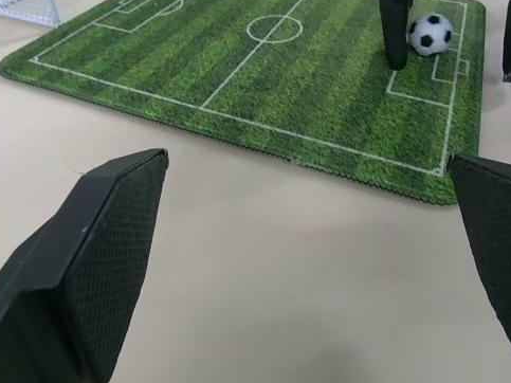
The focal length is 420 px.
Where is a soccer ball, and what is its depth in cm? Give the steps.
Location: (430, 33)
Edges: (427, 15), (434, 54)
Size in the image = sqrt((434 - 427)^2 + (54 - 15)^2) = 40 px
Actual size ≈ 2.1 cm
Distance from the camera = focal length * actual size / size in the image = 420 * 2.1 / 40 = 22.1 cm
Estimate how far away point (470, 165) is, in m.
0.091
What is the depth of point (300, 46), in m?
0.233
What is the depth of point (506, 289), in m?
0.078
